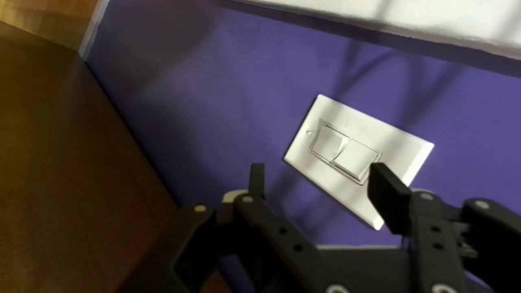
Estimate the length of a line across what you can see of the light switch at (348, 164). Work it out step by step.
True size ≈ 7.8 cm
Edge pixels: (329, 194), (377, 119)
Size in pixels = √((377 − 329)² + (194 − 119)²) = 89 px
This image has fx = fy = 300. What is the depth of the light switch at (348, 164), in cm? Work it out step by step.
Distance from the camera = focal length × true size / size in pixels = 300 × 7.8 / 89 = 26.3 cm
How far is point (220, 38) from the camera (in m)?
0.47
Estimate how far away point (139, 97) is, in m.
0.67
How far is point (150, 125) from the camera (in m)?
0.60
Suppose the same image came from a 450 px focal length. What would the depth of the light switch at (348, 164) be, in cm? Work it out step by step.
Distance from the camera = focal length × true size / size in pixels = 450 × 7.8 / 89 = 39.4 cm
